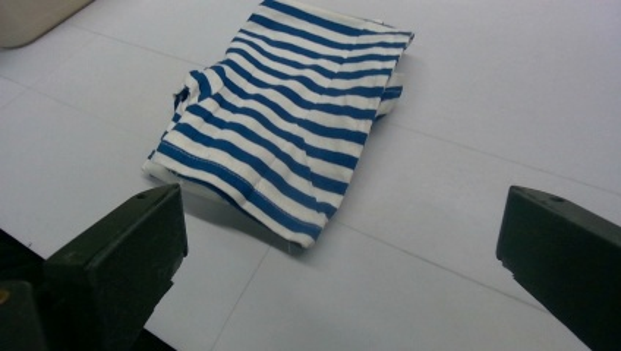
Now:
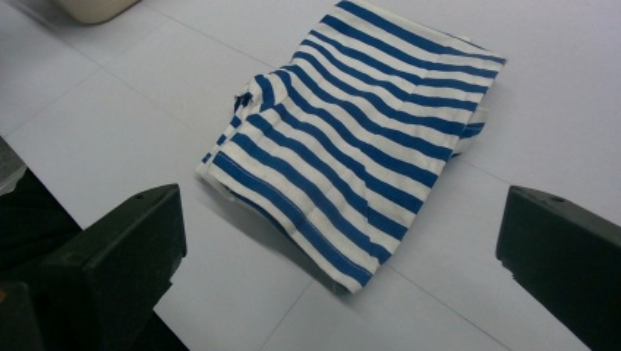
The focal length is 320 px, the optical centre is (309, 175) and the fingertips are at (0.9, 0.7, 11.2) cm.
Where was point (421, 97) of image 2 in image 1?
[346, 73]
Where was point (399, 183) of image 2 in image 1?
[335, 147]
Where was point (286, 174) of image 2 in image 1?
[230, 152]
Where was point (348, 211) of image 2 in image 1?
[292, 179]
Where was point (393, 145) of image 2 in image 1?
[326, 116]
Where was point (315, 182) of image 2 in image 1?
[259, 156]
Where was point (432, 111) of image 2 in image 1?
[356, 82]
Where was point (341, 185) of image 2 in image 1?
[284, 156]
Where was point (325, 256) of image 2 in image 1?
[277, 220]
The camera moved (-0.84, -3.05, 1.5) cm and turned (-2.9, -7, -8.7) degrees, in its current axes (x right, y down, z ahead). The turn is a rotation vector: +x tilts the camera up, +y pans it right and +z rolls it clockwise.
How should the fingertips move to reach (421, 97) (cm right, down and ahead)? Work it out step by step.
Same point in image 1: (346, 73)
Lens distortion: small
Without the rotation = (346, 73) rotated by (2.9, 7, 8.7) degrees = (404, 62)
Shift in y = 62 - 97 = -35 px
Pixels from centre = 62 - 175 = -113 px
Depth = (focal length × move down - pixels from centre × move ahead) / shift = (320 × (-3.05) - (-113) × 1.5) / (-35) = (-976 - (-169.5)) / (-35) = -806.5 / (-35) = 23.0 cm
Right of the camera = (x - centre x) × depth / focal length = (421 - 309) × 23.0 / 320 = 8.1 cm
Down from the camera = (y - centre y) × depth / focal length = (97 - 175) × 23.0 / 320 = -5.6 cm
From the fingertips = (right, down, depth) - fingertips = (8.1, -5.6, 23.0) - (0.9, 0.7, 11.2) = (7.2, -6.3, 11.8) cm
Is that point where the fingertips would close? no
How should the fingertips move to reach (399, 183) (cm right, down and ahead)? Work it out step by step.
Same point in image 1: (335, 147)
Lens distortion: small
Without the rotation = (335, 147) rotated by (2.9, 7, 8.7) degrees = (380, 137)
Shift in y = 137 - 183 = -46 px
Pixels from centre = 137 - 175 = -38 px
Depth = (focal length × move down - pixels from centre × move ahead) / shift = (320 × (-3.05) - (-38) × 1.5) / (-46) = (-976 - (-57)) / (-46) = -919 / (-46) = 20.0 cm
Right of the camera = (x - centre x) × depth / focal length = (399 - 309) × 20.0 / 320 = 5.6 cm
Down from the camera = (y - centre y) × depth / focal length = (183 - 175) × 20.0 / 320 = 0.5 cm
From the fingertips = (right, down, depth) - fingertips = (5.6, 0.5, 20.0) - (0.9, 0.7, 11.2) = (4.7, -0.2, 8.8) cm
Is that point where the fingertips would close? no
